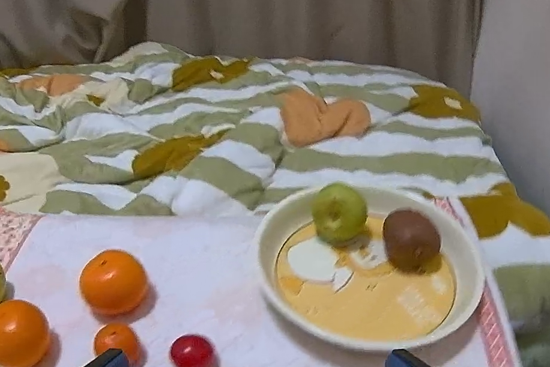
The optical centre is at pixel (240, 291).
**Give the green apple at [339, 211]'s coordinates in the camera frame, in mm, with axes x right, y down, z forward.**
(76, -33, 391)

